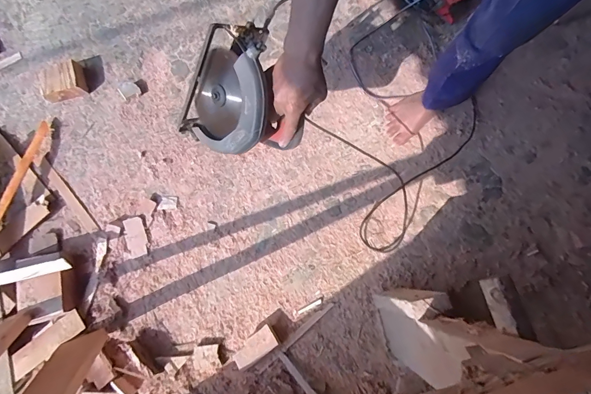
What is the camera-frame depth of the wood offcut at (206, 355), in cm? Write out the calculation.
Opposite edges: (191, 358), (220, 358)
Real size across the line of sight ≈ 7.3 cm
Apparent size = 220 - 191 = 29 px
Focal length ≈ 360 px
Distance = focal length * real size / apparent size = 360 * 7.3 / 29 = 90.6 cm
